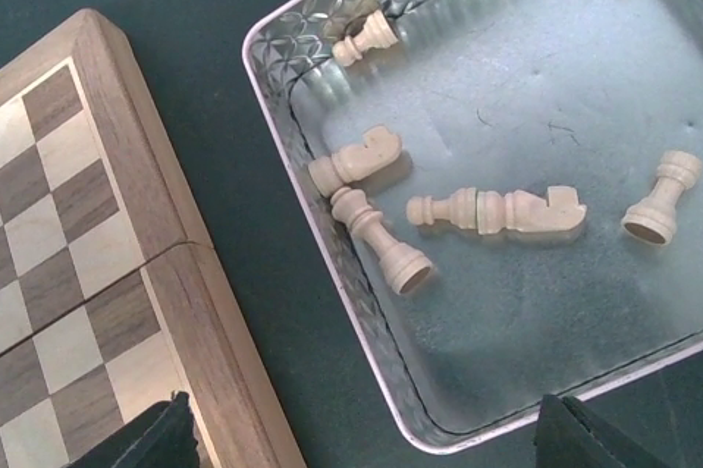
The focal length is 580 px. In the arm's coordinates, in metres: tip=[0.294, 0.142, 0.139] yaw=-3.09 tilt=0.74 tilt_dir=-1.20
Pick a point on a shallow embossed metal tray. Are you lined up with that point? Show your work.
Shallow embossed metal tray: pixel (539, 71)
Where the gripper would land if lowered vertically: (460, 396)
Gap right in the image ~ 0.039 m
Gap up in the image ~ 0.127 m
Image right, in the arm's axes = (cos(yaw), sin(yaw)) = (cos(-3.09), sin(-3.09)) = (-0.999, -0.052)
Image up, in the arm's axes = (-sin(yaw), cos(yaw)) = (0.052, -0.999)
Move = gap right * image right + gap up * image up = 0.039 * (-0.999, -0.052) + 0.127 * (0.052, -0.999) = (-0.032, -0.129) m
Target = tip + move = (0.294, 0.142) + (-0.032, -0.129) = (0.262, 0.013) m
Distance to move = sqrt((-0.032)**2 + (-0.129)**2) = 0.133 m
Lined up (within 0.02 m)? 0.133 >= 0.02, so no
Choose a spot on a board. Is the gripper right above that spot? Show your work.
Board: pixel (59, 295)
Where the gripper would land if lowered vertically: (460, 396)
Gap right in the image ~ -0.171 m
Gap up in the image ~ 0.043 m
Image right, in the arm's axes = (cos(yaw), sin(yaw)) = (cos(-3.09), sin(-3.09)) = (-0.999, -0.052)
Image up, in the arm's axes = (-sin(yaw), cos(yaw)) = (0.052, -0.999)
Move = gap right * image right + gap up * image up = -0.171 * (-0.999, -0.052) + 0.043 * (0.052, -0.999) = (0.173, -0.034) m
Target = tip + move = (0.294, 0.142) + (0.173, -0.034) = (0.467, 0.108) m
Distance to move = sqrt(0.173**2 + (-0.034)**2) = 0.176 m
Lined up (within 0.02 m)? 0.176 >= 0.02, so no
